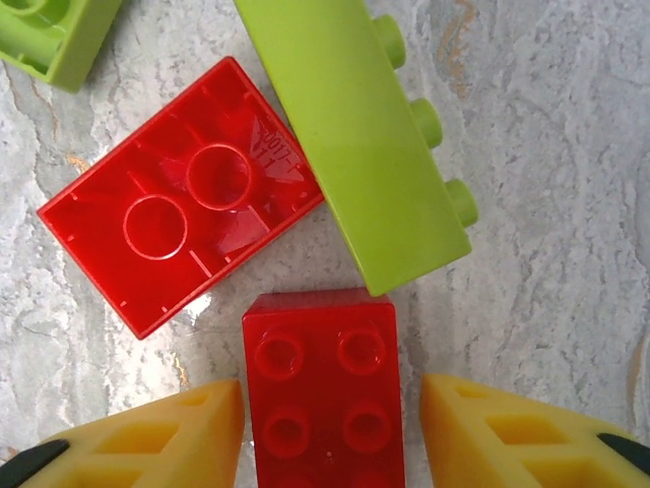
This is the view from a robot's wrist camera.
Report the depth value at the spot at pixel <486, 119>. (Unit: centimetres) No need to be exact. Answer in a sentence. It's 10 cm away.
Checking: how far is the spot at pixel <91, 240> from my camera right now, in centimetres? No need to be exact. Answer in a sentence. It's about 8 cm away.
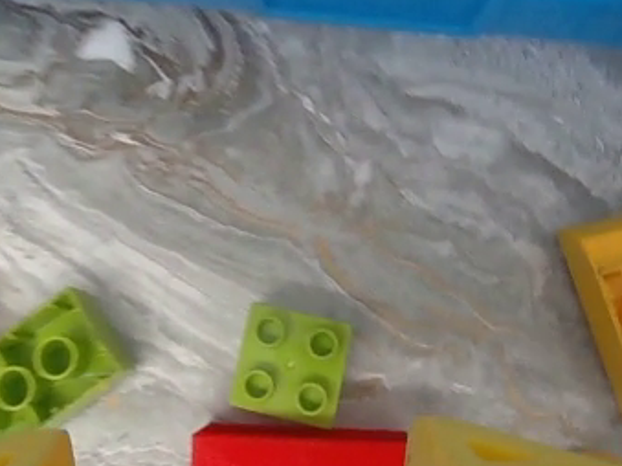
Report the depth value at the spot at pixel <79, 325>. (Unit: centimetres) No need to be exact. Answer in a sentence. It's 23 cm away.
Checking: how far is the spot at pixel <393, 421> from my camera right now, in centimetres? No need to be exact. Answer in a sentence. It's about 23 cm away.
